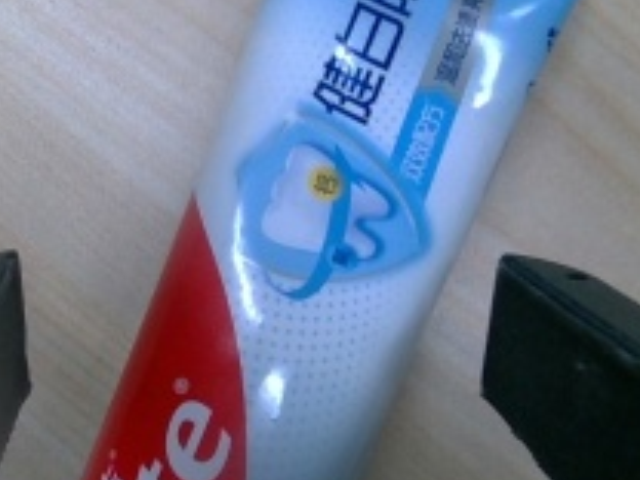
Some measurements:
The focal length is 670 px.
the spot at (303, 127) → the spot at (41, 13) length (inches): 2.4
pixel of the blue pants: No blue pants in this image
dist the tube @ (315, 272) to the spot at (303, 416) (inches): 0.9
the spot at (100, 352) distance from the spot at (127, 72) (inches): 2.1
